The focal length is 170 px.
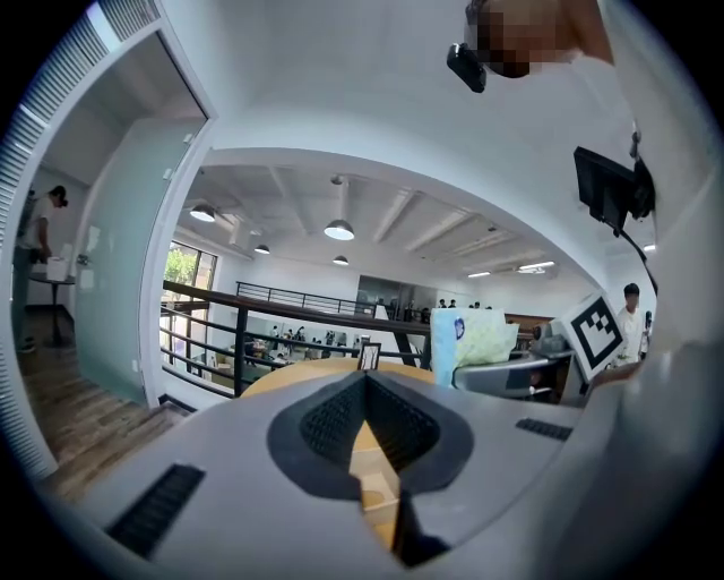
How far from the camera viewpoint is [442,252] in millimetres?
5582

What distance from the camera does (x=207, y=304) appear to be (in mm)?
4231

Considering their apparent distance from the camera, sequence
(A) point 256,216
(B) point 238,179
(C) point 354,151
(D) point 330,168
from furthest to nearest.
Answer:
(A) point 256,216, (B) point 238,179, (D) point 330,168, (C) point 354,151

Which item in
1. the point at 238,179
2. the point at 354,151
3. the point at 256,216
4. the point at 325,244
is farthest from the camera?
the point at 325,244

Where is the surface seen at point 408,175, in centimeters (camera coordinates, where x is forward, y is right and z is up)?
(109.8, 34.8, 83.0)

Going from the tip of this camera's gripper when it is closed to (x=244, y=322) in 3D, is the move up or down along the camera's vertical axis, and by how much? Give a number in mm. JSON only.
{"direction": "down", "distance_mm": 168}

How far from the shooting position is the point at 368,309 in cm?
585.4

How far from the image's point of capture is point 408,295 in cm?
597.9

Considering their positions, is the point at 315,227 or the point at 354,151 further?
the point at 315,227

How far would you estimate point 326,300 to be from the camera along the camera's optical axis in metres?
5.675

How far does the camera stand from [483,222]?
11.466 feet

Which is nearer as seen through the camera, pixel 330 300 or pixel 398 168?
pixel 398 168

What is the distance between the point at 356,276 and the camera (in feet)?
19.021

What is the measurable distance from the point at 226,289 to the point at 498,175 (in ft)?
23.082

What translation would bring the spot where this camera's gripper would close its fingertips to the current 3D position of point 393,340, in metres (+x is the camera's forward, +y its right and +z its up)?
(4.213, 0.819, -1.323)

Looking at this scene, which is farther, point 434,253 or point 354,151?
point 434,253

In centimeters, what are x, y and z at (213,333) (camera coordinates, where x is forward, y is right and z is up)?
(437.6, -475.8, -147.0)

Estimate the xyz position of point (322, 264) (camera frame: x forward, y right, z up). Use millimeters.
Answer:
(5696, -1311, 798)

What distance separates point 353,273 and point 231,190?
428.6 cm

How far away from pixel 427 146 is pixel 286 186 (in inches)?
126.77

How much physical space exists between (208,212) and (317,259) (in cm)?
360.9

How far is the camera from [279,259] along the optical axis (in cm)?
551.2

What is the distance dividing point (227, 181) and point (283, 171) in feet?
4.684

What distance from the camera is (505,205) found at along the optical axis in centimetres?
117.9

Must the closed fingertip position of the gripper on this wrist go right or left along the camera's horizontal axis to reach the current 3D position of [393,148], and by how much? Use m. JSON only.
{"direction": "right", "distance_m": 0.229}

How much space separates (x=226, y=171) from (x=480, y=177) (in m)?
4.278

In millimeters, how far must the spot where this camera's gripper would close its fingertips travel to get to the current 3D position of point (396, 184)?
1442
